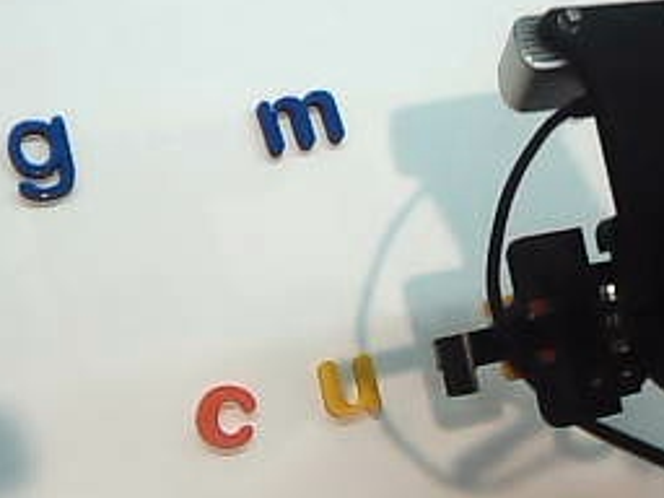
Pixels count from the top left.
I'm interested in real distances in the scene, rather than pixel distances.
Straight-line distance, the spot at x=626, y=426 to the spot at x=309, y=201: 163 mm.
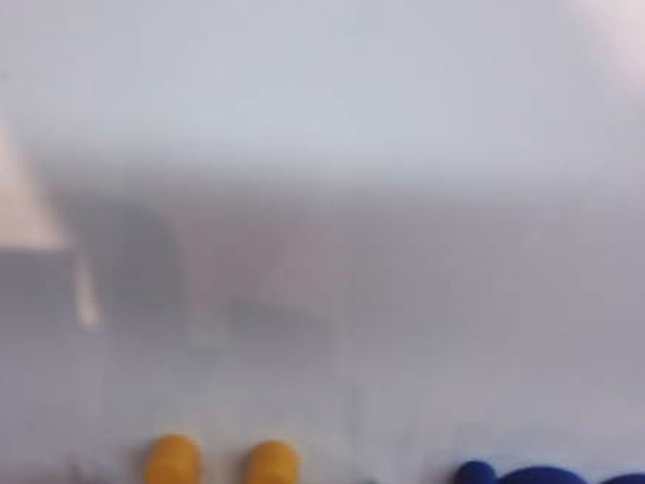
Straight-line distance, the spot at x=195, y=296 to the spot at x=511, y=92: 47 mm.
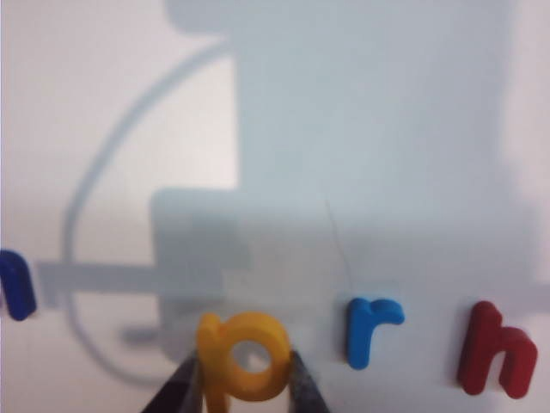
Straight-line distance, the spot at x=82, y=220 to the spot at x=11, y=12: 61 mm.
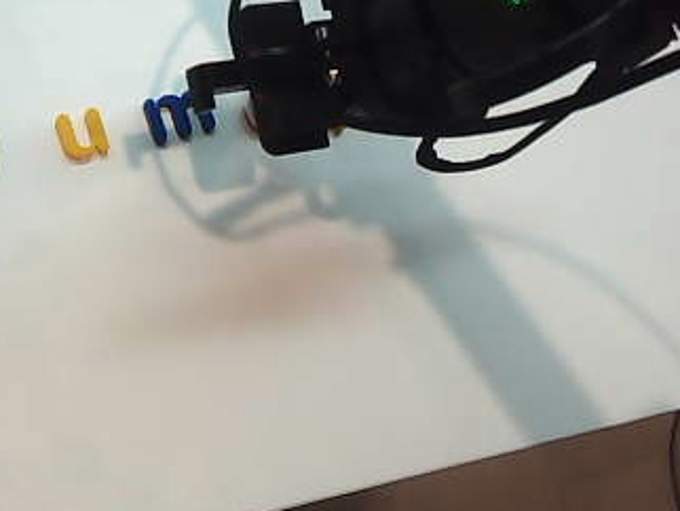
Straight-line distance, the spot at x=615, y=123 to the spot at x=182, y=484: 327 mm.
